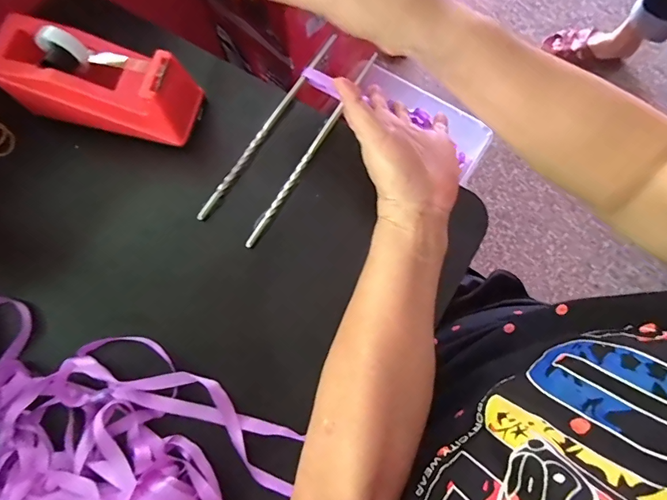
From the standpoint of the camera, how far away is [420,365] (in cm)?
29.2

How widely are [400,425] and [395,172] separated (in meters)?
0.175

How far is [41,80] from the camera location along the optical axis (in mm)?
331

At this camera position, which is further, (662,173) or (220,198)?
(220,198)

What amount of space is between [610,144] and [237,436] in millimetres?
341

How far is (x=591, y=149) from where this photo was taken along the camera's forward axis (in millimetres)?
293

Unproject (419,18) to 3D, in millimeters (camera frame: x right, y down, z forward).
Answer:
(53, -143, 255)

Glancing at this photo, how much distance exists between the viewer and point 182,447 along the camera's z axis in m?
0.309

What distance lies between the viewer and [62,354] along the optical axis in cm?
48.8

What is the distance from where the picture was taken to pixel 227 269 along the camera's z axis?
501 mm

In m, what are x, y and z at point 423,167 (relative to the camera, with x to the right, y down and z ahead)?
(0.068, -0.062, 0.314)

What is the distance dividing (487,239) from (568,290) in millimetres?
257

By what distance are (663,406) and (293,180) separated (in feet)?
0.960

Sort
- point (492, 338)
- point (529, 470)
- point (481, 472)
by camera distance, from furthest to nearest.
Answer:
1. point (492, 338)
2. point (481, 472)
3. point (529, 470)

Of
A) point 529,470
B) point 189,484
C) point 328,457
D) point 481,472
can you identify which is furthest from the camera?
point 189,484

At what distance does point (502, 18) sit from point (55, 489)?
1.667 meters

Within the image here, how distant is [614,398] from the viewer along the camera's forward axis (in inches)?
8.71

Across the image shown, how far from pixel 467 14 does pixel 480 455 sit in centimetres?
27.0

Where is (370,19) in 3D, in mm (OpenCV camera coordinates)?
(23, -143, 257)

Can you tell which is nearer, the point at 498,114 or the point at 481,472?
the point at 481,472

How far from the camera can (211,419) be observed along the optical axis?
0.317 m

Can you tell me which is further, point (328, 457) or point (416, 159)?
point (416, 159)

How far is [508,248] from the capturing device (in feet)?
3.752
